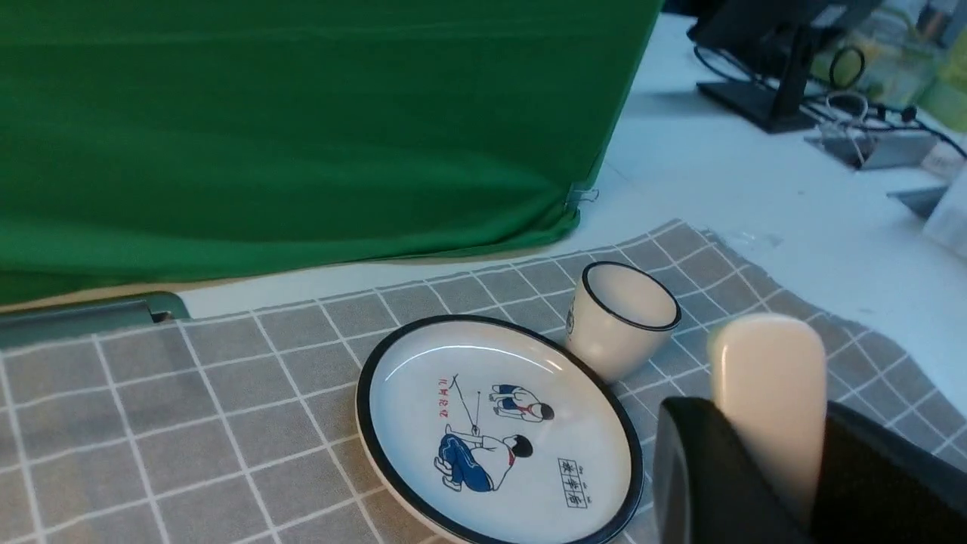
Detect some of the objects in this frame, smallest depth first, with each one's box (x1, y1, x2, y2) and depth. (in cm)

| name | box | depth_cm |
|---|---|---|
| gray checkered tablecloth | [0, 221, 967, 544] | 38.5 |
| green cloth | [0, 0, 660, 304] | 40.4 |
| white plate | [356, 316, 644, 544] | 44.4 |
| white cup | [565, 261, 681, 383] | 51.5 |
| black monitor stand | [697, 26, 819, 134] | 131.3 |

